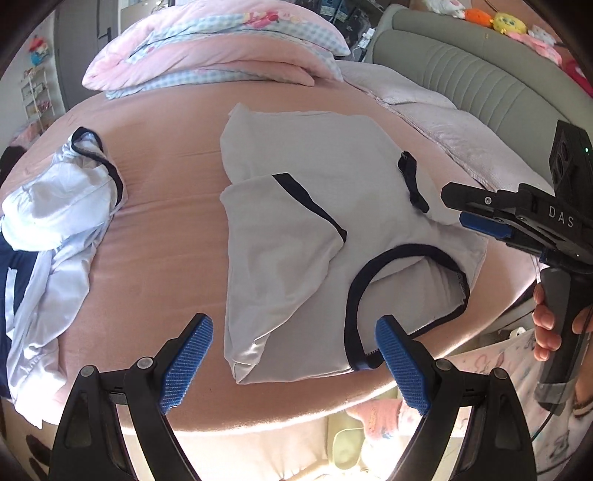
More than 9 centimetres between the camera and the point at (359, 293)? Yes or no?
Yes
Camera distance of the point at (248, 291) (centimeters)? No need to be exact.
17 centimetres
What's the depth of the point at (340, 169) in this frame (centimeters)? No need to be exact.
27 centimetres
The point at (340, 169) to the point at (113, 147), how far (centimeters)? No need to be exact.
46 centimetres
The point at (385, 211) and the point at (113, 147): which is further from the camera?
The point at (113, 147)
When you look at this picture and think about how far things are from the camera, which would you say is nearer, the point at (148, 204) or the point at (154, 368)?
The point at (154, 368)
